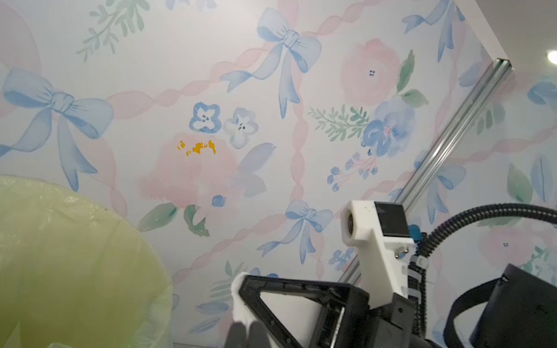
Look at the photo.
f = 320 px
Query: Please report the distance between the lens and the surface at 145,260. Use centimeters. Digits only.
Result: 40.8
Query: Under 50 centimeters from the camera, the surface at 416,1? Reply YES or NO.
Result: NO
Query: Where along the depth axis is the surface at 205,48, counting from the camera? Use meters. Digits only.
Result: 0.510
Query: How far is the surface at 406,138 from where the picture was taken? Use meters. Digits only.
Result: 0.815
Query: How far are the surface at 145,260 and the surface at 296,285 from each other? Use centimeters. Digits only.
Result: 25.3
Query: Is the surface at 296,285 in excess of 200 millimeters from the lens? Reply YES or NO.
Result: YES
